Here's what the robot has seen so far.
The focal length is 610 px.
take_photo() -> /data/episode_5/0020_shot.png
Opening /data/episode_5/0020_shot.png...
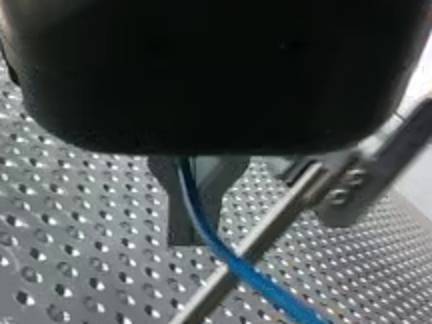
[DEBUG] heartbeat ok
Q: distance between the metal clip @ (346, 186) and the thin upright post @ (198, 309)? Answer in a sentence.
As the crow flies, the metal clip @ (346, 186) to the thin upright post @ (198, 309) is 60mm.
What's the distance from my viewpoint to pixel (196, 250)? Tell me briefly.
The depth of pixel (196, 250) is 337mm.
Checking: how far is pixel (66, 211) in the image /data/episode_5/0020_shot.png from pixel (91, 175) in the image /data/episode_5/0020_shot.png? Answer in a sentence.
The distance separating pixel (66, 211) in the image /data/episode_5/0020_shot.png and pixel (91, 175) in the image /data/episode_5/0020_shot.png is roughly 48mm.
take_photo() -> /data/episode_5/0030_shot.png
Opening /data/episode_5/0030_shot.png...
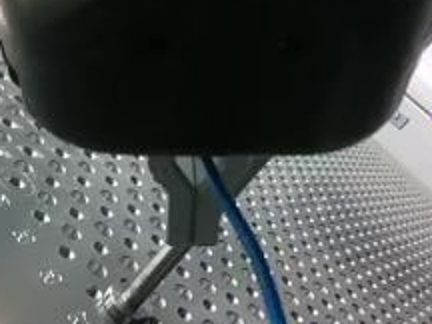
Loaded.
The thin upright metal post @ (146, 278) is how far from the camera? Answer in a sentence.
From where the picture was taken, the thin upright metal post @ (146, 278) is about 219mm away.
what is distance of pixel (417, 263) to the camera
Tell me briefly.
From the viewpoint of this photo, pixel (417, 263) is 519mm away.
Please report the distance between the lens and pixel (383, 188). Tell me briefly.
The photo places pixel (383, 188) at a depth of 646mm.
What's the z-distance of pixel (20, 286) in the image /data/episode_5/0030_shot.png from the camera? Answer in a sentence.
From the lens, pixel (20, 286) in the image /data/episode_5/0030_shot.png is about 201mm away.
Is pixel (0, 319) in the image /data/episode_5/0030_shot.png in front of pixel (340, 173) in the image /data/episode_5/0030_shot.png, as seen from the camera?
Yes
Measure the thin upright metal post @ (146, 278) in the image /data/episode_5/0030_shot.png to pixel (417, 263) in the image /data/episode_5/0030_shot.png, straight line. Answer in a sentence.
The estimated distance from pixel (417, 263) in the image /data/episode_5/0030_shot.png to the thin upright metal post @ (146, 278) in the image /data/episode_5/0030_shot.png is 357mm.
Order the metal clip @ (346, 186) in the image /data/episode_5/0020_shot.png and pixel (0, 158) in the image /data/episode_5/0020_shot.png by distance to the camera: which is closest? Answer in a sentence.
Between the metal clip @ (346, 186) in the image /data/episode_5/0020_shot.png and pixel (0, 158) in the image /data/episode_5/0020_shot.png, the one more in the foreground is the metal clip @ (346, 186) in the image /data/episode_5/0020_shot.png.
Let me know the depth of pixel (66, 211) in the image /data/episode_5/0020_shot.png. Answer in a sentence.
Pixel (66, 211) in the image /data/episode_5/0020_shot.png lies at roughly 286mm from the camera.
